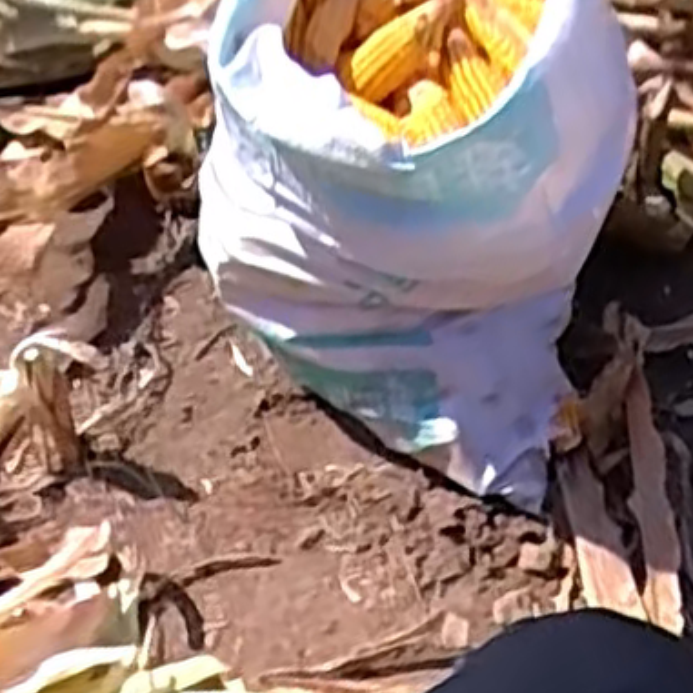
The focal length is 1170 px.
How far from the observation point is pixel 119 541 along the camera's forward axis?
996mm

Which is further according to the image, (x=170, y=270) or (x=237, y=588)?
(x=170, y=270)

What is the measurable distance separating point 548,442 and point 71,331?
46.3 centimetres

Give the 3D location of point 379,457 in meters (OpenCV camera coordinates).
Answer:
(0.030, 0.100, 1.053)

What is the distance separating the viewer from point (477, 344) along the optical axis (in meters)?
0.960

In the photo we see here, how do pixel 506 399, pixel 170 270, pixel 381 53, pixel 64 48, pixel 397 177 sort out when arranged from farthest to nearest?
pixel 64 48 → pixel 170 270 → pixel 506 399 → pixel 381 53 → pixel 397 177

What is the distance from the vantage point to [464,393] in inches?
38.21

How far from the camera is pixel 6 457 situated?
3.433ft

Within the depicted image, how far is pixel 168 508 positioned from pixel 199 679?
0.526ft

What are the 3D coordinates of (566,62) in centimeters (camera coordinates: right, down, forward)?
(14.2, -18.4, 74.5)

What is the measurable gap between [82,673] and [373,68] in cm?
51.1

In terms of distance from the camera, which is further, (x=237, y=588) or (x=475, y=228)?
(x=237, y=588)

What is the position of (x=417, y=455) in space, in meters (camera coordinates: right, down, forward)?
(0.061, 0.094, 1.005)

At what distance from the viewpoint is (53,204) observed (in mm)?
1081

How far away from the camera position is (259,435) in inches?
41.86

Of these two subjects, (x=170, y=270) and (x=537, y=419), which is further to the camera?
(x=170, y=270)

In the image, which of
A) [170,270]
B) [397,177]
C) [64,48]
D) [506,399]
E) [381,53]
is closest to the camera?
[397,177]

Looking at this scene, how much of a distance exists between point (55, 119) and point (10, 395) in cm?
32.6

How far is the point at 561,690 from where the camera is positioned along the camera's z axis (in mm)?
487

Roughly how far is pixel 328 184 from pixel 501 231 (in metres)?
0.120

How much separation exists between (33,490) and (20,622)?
0.454ft

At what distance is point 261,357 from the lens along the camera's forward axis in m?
1.101

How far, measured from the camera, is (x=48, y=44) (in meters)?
1.281
